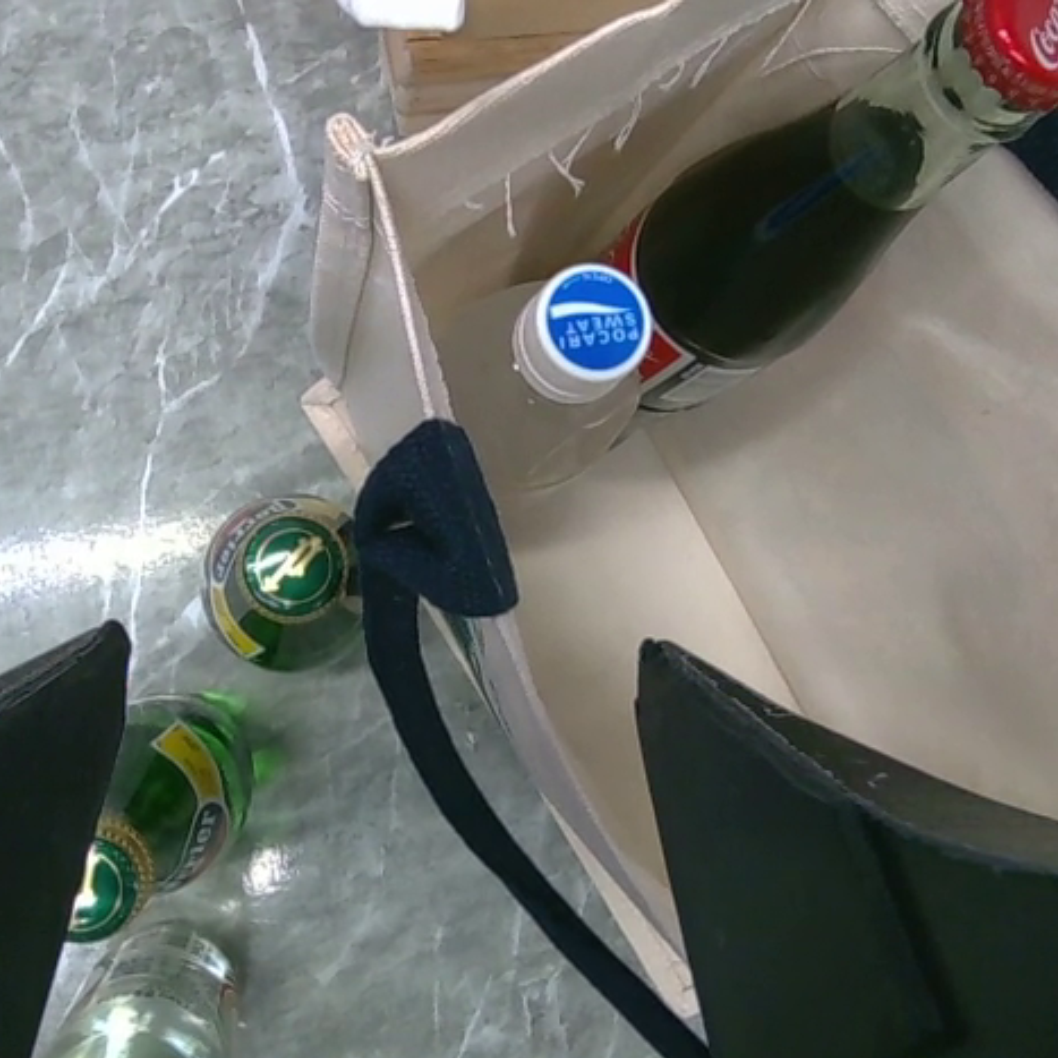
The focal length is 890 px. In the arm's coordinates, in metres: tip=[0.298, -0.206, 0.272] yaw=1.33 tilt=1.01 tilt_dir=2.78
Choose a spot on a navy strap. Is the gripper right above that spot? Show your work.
Navy strap: at (427, 526)
Where the gripper would land: (324, 652)
Gap right in the image: about 0.009 m
Gap up in the image: about 0.023 m
Image right, in the arm's axes = (cos(yaw), sin(yaw)) = (cos(1.33), sin(1.33)) = (0.238, 0.971)
Image up, in the arm's axes = (-sin(yaw), cos(yaw)) = (-0.971, 0.238)
Move = gap right * image right + gap up * image up = 0.009 * (0.238, 0.971) + 0.023 * (-0.971, 0.238) = (-0.020, 0.014) m
Target = tip + move = (0.298, -0.206) + (-0.020, 0.014) = (0.278, -0.192) m
Length of the move = sqrt((-0.020)^2 + 0.014^2) = 0.024 m
Lined up (within 0.02 m)? 0.024 >= 0.02, so no
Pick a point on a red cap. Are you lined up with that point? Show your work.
Red cap: at (1041, 50)
Where the gripper would land: (324, 652)
Gap right in the image: about 0.107 m
Gap up in the image: about 0.104 m
Image right, in the arm's axes = (cos(yaw), sin(yaw)) = (cos(1.33), sin(1.33)) = (0.238, 0.971)
Image up, in the arm's axes = (-sin(yaw), cos(yaw)) = (-0.971, 0.238)
Move = gap right * image right + gap up * image up = 0.107 * (0.238, 0.971) + 0.104 * (-0.971, 0.238) = (-0.076, 0.129) m
Target = tip + move = (0.298, -0.206) + (-0.076, 0.129) = (0.222, -0.077) m
Length of the move = sqrt((-0.076)^2 + 0.129^2) = 0.150 m
Lined up (within 0.02 m)? 0.150 >= 0.02, so no
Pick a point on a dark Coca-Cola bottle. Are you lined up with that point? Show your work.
Dark Coca-Cola bottle: at (769, 232)
Where the gripper would land: (324, 652)
Gap right in the image: about 0.098 m
Gap up in the image: about 0.102 m
Image right, in the arm's axes = (cos(yaw), sin(yaw)) = (cos(1.33), sin(1.33)) = (0.238, 0.971)
Image up, in the arm's axes = (-sin(yaw), cos(yaw)) = (-0.971, 0.238)
Move = gap right * image right + gap up * image up = 0.098 * (0.238, 0.971) + 0.102 * (-0.971, 0.238) = (-0.076, 0.119) m
Target = tip + move = (0.298, -0.206) + (-0.076, 0.119) = (0.222, -0.087) m
Length of the move = sqrt((-0.076)^2 + 0.119^2) = 0.141 m
Lined up (within 0.02 m)? 0.141 >= 0.02, so no
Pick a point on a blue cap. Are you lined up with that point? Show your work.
Blue cap: at (592, 316)
Where the gripper would land: (324, 652)
Gap right in the image: about 0.057 m
Gap up in the image: about 0.082 m
Image right, in the arm's axes = (cos(yaw), sin(yaw)) = (cos(1.33), sin(1.33)) = (0.238, 0.971)
Image up, in the arm's axes = (-sin(yaw), cos(yaw)) = (-0.971, 0.238)
Move = gap right * image right + gap up * image up = 0.057 * (0.238, 0.971) + 0.082 * (-0.971, 0.238) = (-0.066, 0.075) m
Target = tip + move = (0.298, -0.206) + (-0.066, 0.075) = (0.232, -0.131) m
Length of the move = sqrt((-0.066)^2 + 0.075^2) = 0.100 m
Lined up (within 0.02 m)? 0.100 >= 0.02, so no
